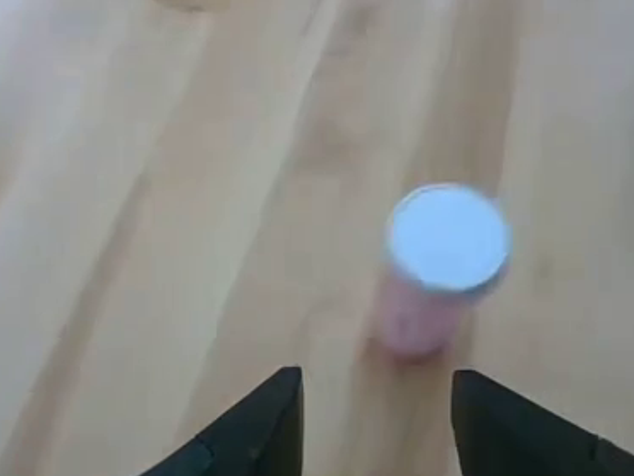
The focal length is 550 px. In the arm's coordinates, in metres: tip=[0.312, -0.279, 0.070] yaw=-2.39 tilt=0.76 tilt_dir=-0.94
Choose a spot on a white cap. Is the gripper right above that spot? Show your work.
White cap: at (449, 236)
Where the gripper would land: (342, 439)
Error right in the picture ≈ 0.017 m
Error up in the picture ≈ 0.036 m
Picture right, in the arm's axes = (cos(yaw), sin(yaw)) = (cos(-2.39), sin(-2.39)) = (-0.731, -0.683)
Picture up, in the arm's axes = (-sin(yaw), cos(yaw)) = (0.683, -0.731)
Move = error right × picture right + error up × picture up = 0.017 × (-0.731, -0.683) + 0.036 × (0.683, -0.731) = (0.012, -0.038) m
New position = tip + move = (0.312, -0.279) + (0.012, -0.038) = (0.324, -0.317) m
Length of the move = √(0.012² + (-0.038)²) = 0.040 m
Lined up (within 0.02 m)? 0.040 ≥ 0.02, so no
